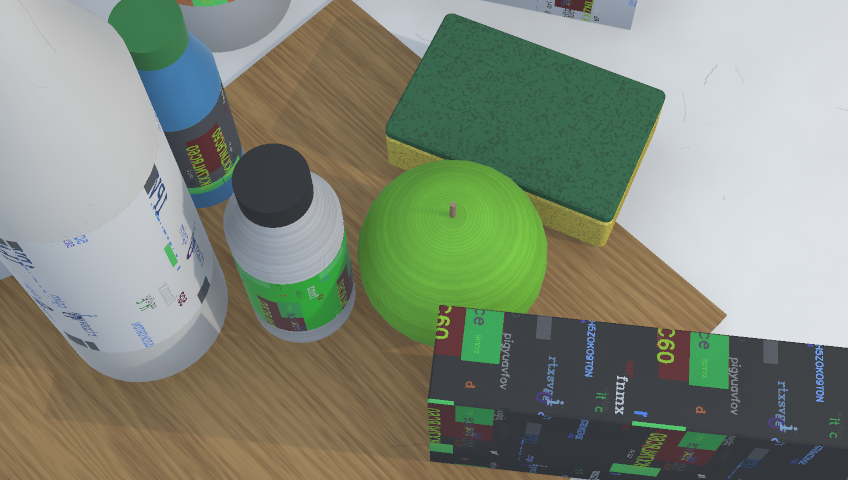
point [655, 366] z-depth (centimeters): 46
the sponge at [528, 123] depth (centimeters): 56
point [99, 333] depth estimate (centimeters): 49
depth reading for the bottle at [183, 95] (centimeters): 50
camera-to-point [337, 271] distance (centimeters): 51
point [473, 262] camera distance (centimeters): 49
